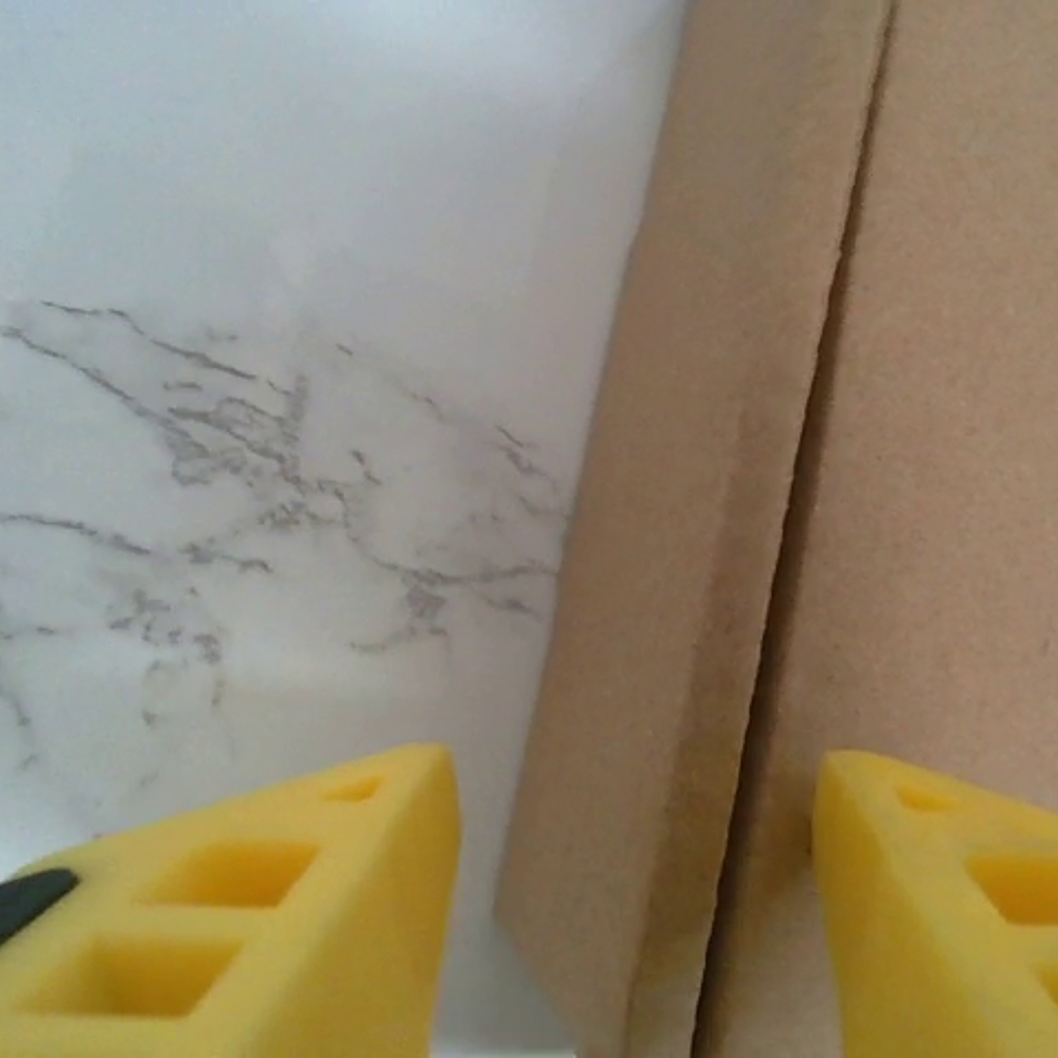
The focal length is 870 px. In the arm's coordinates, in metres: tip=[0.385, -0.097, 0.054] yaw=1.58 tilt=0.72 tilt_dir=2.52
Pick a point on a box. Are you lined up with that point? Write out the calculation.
Box: at (1048, 585)
Spot straight below the gripper: (617, 782)
Gap right in the picture ≈ 0.063 m
Gap up in the picture ≈ 0.022 m
Picture right, in the arm's axes = (cos(yaw), sin(yaw)) = (cos(1.58), sin(1.58)) = (-0.009, 1.000)
Picture up, in the arm's axes = (-sin(yaw), cos(yaw)) = (-1.000, -0.009)
Move = gap right × picture right + gap up × picture up = 0.063 × (-0.009, 1.000) + 0.022 × (-1.000, -0.009) = (-0.023, 0.063) m
New position = tip + move = (0.385, -0.097) + (-0.023, 0.063) = (0.362, -0.034) m
Distance to move = √((-0.023)² + 0.063²) = 0.067 m
Lined up (within 0.02 m)? 0.067 ≥ 0.02, so no
